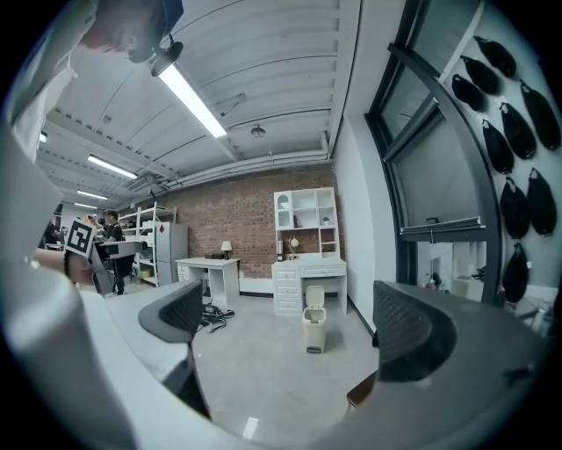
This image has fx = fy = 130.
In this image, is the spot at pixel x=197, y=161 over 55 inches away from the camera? yes
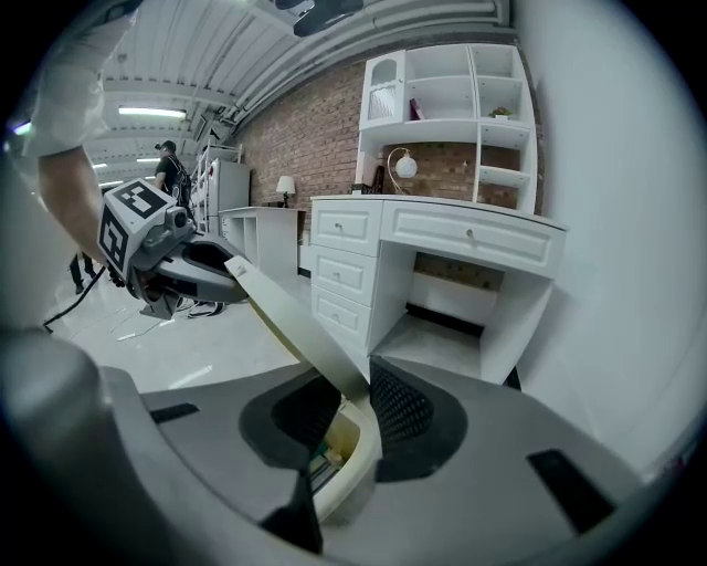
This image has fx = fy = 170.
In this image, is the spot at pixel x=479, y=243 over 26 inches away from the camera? no
